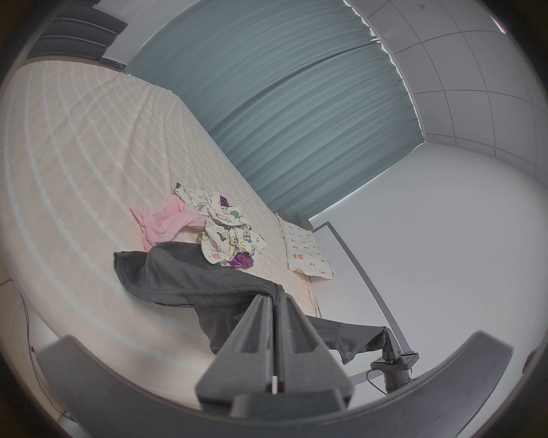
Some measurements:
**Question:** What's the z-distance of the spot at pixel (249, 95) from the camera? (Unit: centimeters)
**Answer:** 125.9

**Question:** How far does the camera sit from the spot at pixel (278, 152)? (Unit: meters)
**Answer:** 1.586

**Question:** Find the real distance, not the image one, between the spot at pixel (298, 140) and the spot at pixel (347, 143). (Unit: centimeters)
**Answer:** 62.2

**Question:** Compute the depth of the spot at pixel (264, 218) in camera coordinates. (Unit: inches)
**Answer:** 47.7

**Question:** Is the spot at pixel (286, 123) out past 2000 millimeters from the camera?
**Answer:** No.

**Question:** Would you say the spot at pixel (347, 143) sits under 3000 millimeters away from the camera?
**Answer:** Yes.

